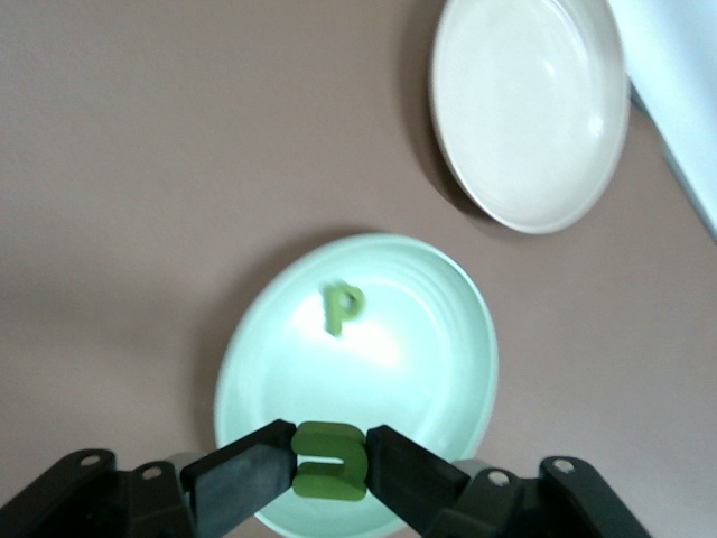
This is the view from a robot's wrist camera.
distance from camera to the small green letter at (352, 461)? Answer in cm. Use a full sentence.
The range from the camera to the small green letter at (352, 461) is 13.1 centimeters.
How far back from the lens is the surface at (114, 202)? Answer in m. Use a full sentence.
The camera is separated from the surface at (114, 202) by 0.221 meters.
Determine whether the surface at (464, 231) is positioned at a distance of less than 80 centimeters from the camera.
Yes
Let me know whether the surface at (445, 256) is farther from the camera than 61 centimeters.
No
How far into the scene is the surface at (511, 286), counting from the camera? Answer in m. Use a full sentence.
The range from the camera to the surface at (511, 286) is 0.363 meters.
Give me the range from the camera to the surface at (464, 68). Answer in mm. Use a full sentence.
Relative to the camera, the surface at (464, 68) sits at a depth of 313 millimeters.
